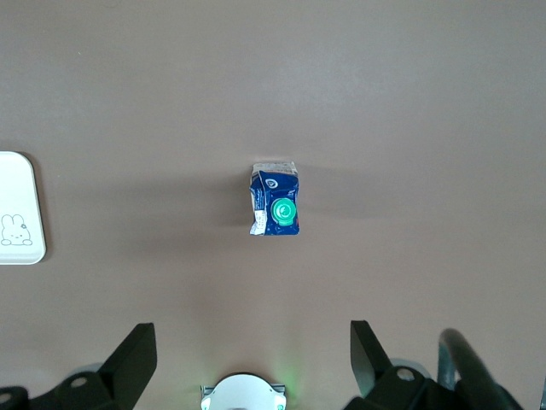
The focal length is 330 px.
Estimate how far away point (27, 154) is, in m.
0.606
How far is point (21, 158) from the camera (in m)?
0.603
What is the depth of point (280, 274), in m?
0.669
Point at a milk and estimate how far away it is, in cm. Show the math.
Position in the image: (275, 211)
Edge pixels: (252, 199), (296, 199)
Apparent size = 296 − 252 = 44 px
Real size ≈ 5.9 cm
Distance from the camera = focal length × real size ÷ apparent size = 330 × 5.9 ÷ 44 = 44.3 cm
